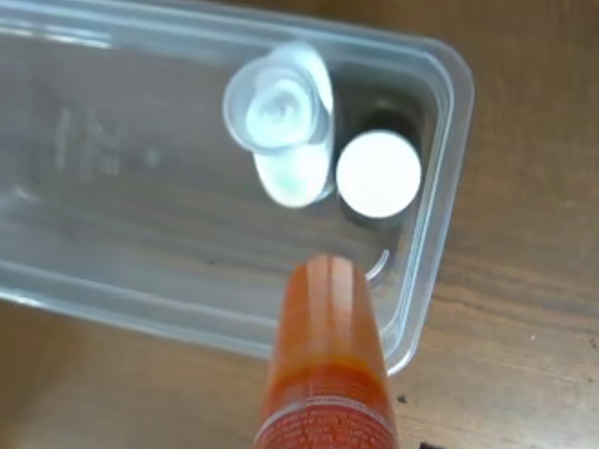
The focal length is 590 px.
Prompt: From the camera's angle, does the white bottle at 283,119 head right if it's pushed at the white cap at 378,172?
Response: yes

Prompt: Claim one: the white bottle at 283,119 sits left of the white cap at 378,172. Claim two: the white bottle at 283,119 sits right of the white cap at 378,172. Which claim is true, the second claim or the first claim?
Response: the first claim

